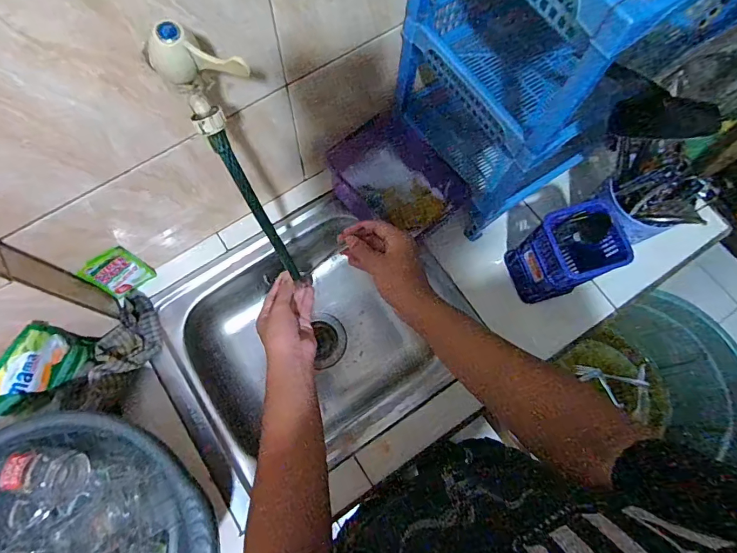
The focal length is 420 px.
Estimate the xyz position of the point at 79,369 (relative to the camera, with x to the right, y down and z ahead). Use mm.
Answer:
(-442, 142, 625)

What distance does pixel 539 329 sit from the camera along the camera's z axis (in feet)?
2.86

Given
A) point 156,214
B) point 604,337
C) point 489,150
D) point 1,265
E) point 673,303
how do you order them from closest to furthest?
point 1,265 < point 156,214 < point 489,150 < point 673,303 < point 604,337

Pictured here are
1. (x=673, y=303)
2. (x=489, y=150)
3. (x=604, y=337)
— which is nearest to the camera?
(x=489, y=150)

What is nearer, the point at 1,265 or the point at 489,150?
the point at 1,265

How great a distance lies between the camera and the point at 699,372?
3.200ft

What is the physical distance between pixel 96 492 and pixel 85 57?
1.748 ft

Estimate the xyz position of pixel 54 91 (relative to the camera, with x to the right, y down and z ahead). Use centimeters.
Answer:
(-29.3, -17.2, 37.9)

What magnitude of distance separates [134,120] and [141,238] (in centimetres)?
24.5

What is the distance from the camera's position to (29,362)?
55.5 cm

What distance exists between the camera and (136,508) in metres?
0.58

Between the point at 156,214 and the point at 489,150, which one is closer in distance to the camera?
the point at 156,214

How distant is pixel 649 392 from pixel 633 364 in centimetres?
7.2

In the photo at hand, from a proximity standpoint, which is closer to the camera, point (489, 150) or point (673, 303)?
point (489, 150)

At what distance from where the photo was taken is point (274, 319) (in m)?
0.59

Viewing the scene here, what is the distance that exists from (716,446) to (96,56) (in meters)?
1.32

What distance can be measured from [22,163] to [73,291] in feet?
0.86

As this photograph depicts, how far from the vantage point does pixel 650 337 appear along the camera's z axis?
102.4cm

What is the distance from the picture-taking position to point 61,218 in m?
0.51

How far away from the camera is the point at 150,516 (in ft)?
1.94

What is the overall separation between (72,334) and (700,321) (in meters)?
1.20

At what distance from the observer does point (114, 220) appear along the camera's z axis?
0.57 m

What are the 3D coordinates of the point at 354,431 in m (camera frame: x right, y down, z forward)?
(-0.025, 0.250, 0.688)
